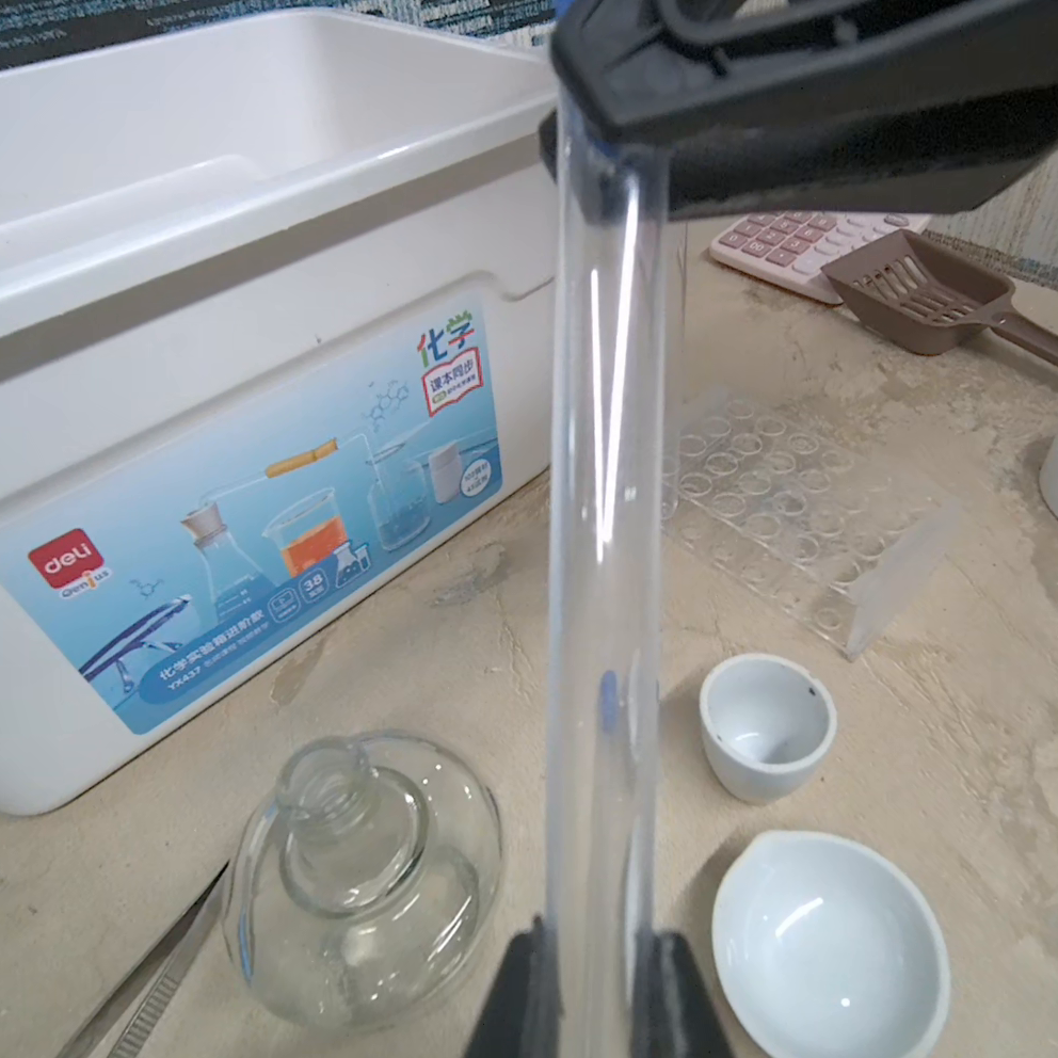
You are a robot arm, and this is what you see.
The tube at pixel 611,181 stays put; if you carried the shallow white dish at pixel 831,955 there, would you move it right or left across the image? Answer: Left
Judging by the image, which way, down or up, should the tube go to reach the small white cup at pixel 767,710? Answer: Down
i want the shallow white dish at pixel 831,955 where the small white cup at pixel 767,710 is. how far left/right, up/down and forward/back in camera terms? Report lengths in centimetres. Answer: Left: 0.9cm; up: 6.0cm; forward: 4.7cm
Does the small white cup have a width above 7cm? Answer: No
